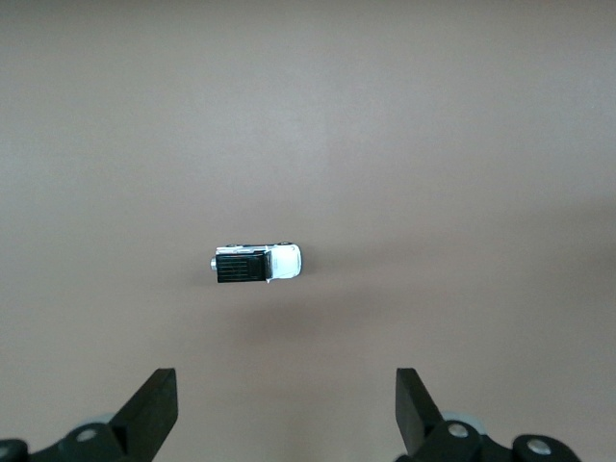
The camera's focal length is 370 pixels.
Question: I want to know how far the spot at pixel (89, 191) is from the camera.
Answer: The spot at pixel (89, 191) sits about 0.556 m away.

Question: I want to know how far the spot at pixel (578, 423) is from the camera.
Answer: The spot at pixel (578, 423) sits about 0.640 m away.

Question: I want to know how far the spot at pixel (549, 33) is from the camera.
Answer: The spot at pixel (549, 33) sits about 0.541 m away.

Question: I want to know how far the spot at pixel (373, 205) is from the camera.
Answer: The spot at pixel (373, 205) sits about 0.572 m away.

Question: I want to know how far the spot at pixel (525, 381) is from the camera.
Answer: The spot at pixel (525, 381) sits about 0.625 m away.

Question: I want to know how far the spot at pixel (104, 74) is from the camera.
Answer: The spot at pixel (104, 74) sits about 0.531 m away.

